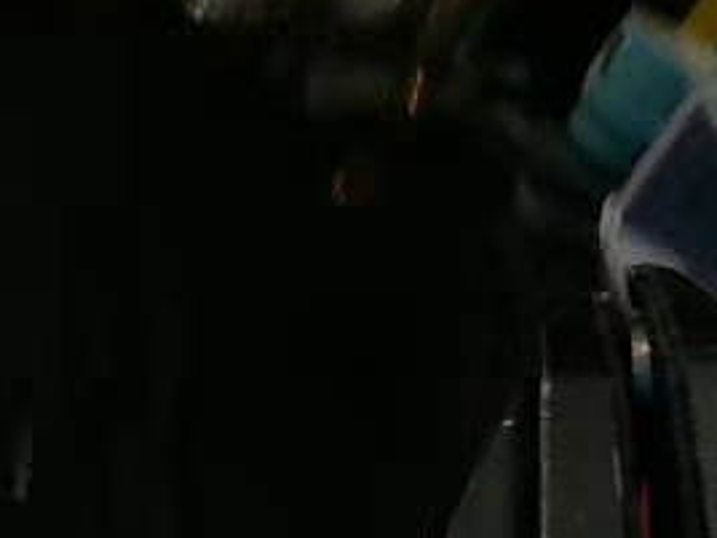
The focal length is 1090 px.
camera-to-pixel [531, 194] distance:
22.8 inches
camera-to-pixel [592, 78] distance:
24.9 inches
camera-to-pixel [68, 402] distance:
11.4 inches
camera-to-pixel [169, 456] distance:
11.4 inches
